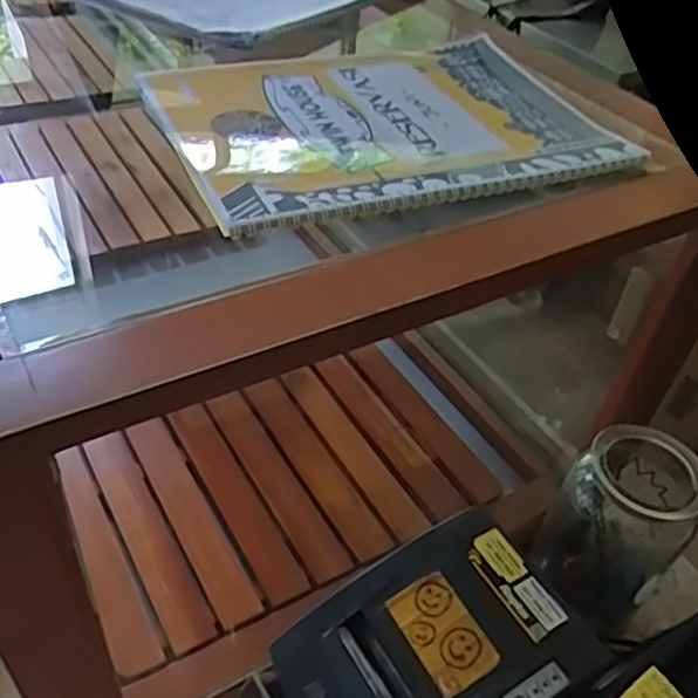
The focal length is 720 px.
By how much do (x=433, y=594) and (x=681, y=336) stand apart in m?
0.296

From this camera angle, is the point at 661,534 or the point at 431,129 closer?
the point at 431,129

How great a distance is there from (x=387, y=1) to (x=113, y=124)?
28.67 inches

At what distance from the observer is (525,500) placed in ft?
2.394

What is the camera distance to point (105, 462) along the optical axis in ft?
2.075

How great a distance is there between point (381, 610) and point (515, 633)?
3.73 inches

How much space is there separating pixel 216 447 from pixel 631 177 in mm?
410

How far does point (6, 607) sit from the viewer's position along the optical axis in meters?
0.389

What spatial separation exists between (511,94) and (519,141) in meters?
0.090

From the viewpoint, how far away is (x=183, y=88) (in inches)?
20.62

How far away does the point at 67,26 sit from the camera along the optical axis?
165.1 centimetres

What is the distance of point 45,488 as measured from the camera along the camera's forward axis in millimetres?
319

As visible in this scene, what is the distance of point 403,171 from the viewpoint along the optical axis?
0.440m

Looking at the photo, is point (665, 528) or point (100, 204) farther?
point (100, 204)

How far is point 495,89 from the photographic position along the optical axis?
56.2 cm

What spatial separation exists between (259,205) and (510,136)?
20.5cm

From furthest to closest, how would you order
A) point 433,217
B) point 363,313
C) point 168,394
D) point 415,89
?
point 415,89, point 433,217, point 363,313, point 168,394

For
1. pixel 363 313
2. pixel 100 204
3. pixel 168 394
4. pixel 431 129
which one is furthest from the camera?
pixel 100 204

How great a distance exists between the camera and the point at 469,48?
24.28 inches

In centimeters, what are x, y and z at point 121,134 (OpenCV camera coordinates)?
(-39.9, -37.6, 125.4)

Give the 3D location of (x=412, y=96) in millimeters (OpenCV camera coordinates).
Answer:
(48, -189, 537)

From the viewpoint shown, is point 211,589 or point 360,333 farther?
point 211,589

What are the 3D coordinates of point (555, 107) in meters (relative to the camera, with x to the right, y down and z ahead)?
(0.158, -0.185, 0.547)
